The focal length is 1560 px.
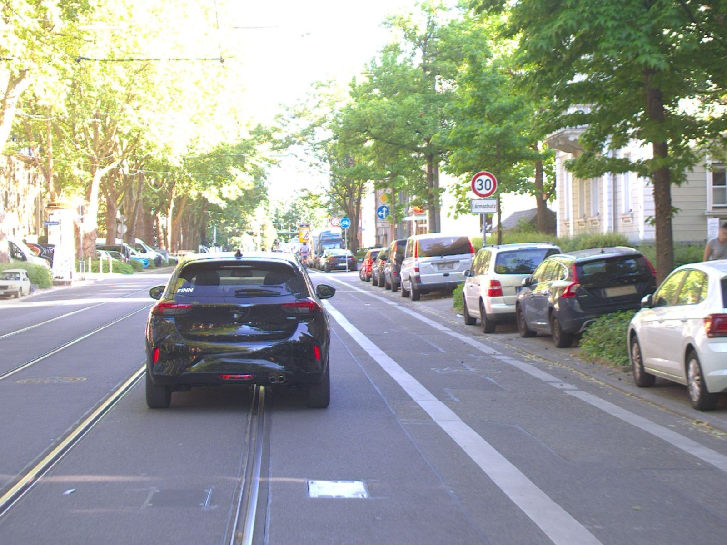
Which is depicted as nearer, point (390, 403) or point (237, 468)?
point (237, 468)

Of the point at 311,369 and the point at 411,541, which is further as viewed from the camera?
the point at 311,369

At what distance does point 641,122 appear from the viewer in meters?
20.5

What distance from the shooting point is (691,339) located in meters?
15.7

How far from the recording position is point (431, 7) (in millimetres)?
51370

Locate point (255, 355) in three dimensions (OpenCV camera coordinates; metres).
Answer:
(-0.93, 0.71, 13.43)

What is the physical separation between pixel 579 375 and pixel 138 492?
1100cm

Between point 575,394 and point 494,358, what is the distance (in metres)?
4.98

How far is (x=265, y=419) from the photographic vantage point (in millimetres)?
13795

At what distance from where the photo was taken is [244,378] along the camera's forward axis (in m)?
13.5

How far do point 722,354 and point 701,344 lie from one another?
52 centimetres

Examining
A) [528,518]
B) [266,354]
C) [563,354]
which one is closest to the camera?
[528,518]

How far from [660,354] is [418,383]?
2697 millimetres

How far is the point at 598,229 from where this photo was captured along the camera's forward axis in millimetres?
52809

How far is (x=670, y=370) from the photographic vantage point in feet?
54.7

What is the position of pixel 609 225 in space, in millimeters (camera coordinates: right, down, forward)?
(8076, -1546, 50976)

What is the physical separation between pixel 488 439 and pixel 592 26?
7183 mm

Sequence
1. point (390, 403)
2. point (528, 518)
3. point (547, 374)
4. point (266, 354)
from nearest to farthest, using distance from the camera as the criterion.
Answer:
point (528, 518), point (266, 354), point (390, 403), point (547, 374)

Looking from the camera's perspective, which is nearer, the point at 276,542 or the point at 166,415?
the point at 276,542

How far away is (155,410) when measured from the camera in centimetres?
1412

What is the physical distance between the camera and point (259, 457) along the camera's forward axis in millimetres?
11322

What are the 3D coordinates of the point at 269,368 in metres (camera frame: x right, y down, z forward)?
(-0.82, 0.83, 13.51)

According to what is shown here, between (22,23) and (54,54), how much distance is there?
169cm
